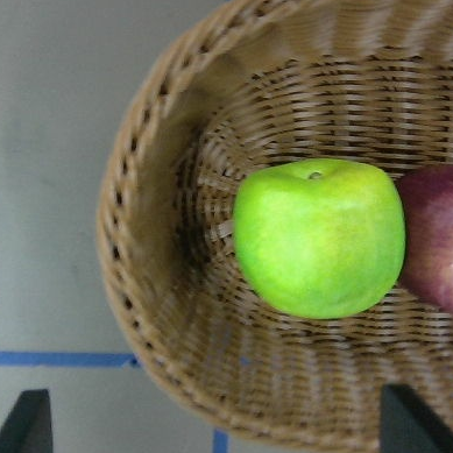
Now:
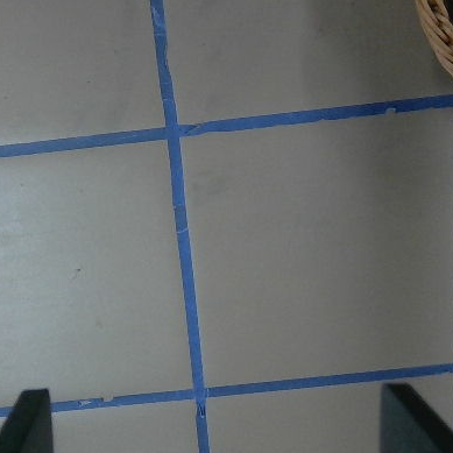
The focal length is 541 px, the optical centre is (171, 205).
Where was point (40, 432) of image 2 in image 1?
on the gripper
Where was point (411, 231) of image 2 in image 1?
out of view
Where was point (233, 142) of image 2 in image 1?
out of view
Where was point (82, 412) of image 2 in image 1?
out of view
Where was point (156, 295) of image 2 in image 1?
out of view
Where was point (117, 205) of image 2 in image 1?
out of view
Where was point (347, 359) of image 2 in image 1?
out of view
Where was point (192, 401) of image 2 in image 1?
out of view
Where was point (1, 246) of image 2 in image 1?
out of view
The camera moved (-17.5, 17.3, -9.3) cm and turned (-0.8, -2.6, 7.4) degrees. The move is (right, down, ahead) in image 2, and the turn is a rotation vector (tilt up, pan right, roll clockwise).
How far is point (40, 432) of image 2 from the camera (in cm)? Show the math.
Same point in image 1: it moves with the camera, so can't triangulate
Depth: about 13.5 cm
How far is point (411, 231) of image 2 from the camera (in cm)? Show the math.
Same point in image 1: out of view, so can't triangulate
Depth: about 45.8 cm
